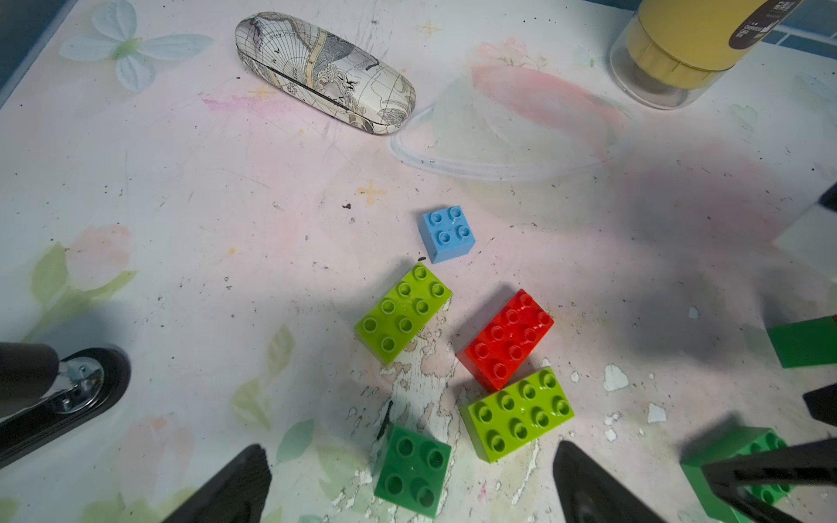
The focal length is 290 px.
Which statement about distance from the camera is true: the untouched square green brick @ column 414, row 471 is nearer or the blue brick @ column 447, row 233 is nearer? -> the untouched square green brick is nearer
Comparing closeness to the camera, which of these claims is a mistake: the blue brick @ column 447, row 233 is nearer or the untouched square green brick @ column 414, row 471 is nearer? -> the blue brick is nearer
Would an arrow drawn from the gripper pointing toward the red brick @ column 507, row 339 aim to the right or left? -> right
